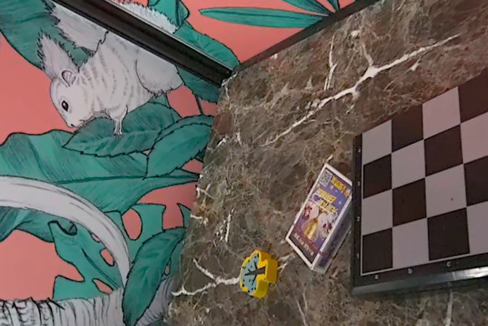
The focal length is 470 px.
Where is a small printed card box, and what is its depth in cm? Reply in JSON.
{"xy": [322, 217], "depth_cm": 47.5}
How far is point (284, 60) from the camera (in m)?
0.67
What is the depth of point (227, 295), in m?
0.61
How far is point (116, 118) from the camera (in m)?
0.77
